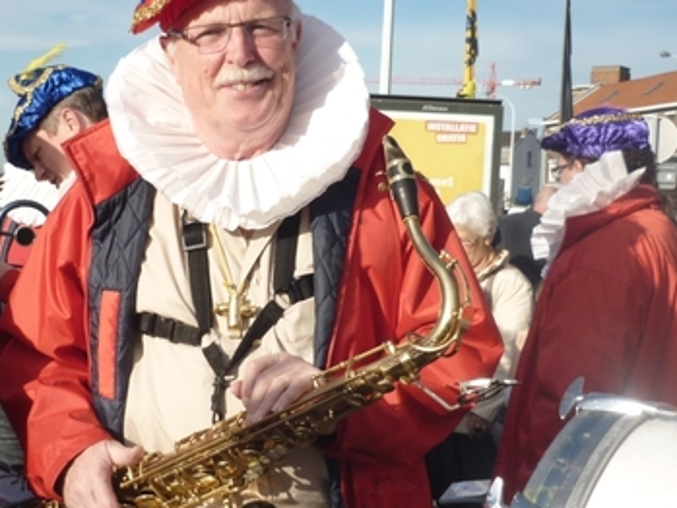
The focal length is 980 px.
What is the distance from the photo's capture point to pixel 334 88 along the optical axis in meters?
2.54

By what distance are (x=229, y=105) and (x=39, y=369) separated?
81 centimetres

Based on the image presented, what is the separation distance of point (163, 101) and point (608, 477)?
150cm

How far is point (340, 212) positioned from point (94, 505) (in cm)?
90

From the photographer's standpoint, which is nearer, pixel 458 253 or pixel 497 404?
pixel 458 253

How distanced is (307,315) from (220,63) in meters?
0.66

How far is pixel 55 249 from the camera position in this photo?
2.42m

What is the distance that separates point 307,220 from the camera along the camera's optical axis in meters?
2.43

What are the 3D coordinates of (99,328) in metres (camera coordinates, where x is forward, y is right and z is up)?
(2.34, -0.58, -0.18)

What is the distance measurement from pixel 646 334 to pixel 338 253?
5.31ft

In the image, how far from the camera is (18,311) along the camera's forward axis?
96.0 inches

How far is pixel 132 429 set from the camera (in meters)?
2.36

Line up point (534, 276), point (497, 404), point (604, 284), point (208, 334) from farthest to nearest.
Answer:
1. point (534, 276)
2. point (497, 404)
3. point (604, 284)
4. point (208, 334)

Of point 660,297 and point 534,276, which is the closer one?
point 660,297

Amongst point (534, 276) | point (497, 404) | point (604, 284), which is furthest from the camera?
point (534, 276)

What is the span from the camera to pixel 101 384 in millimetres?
2340

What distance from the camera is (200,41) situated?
2.42 meters

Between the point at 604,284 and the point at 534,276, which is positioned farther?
the point at 534,276

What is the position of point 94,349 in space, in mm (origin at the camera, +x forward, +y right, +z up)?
(2350, -598, -235)

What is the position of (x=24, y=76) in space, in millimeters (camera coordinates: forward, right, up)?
(3958, -1293, 732)

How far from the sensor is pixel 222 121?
247 cm

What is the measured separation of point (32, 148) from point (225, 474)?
208 cm

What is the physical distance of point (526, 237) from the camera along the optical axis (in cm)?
839
